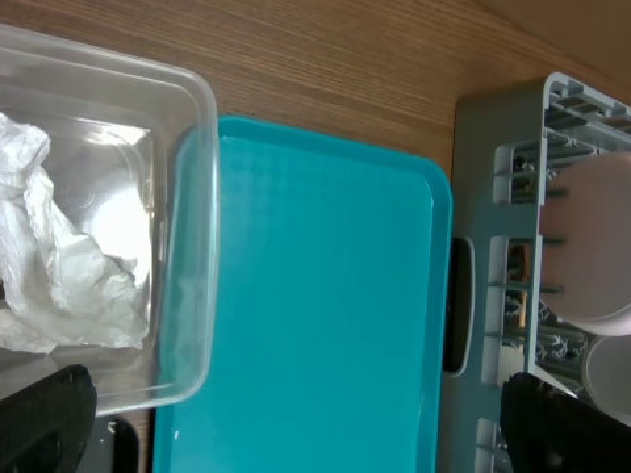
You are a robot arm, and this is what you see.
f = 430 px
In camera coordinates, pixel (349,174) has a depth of 423 millimeters.
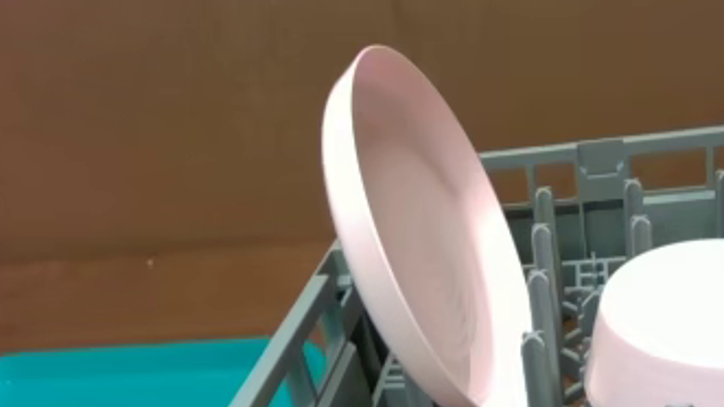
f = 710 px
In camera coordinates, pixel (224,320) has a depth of 564 millimeters.
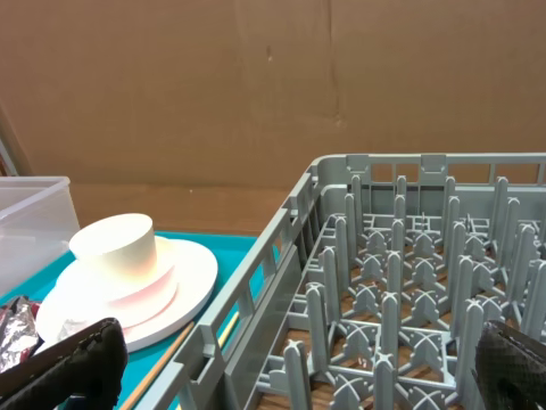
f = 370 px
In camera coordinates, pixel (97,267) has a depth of 352 millimeters.
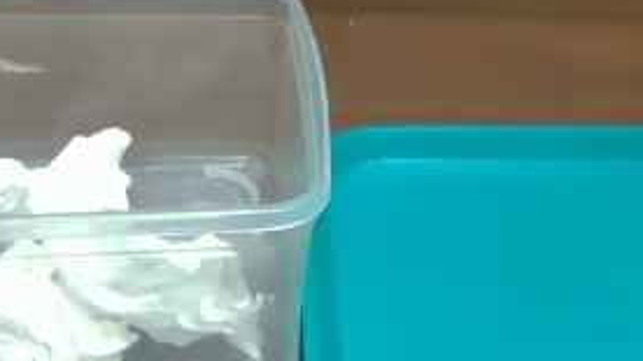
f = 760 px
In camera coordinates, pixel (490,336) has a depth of 333 millimeters.
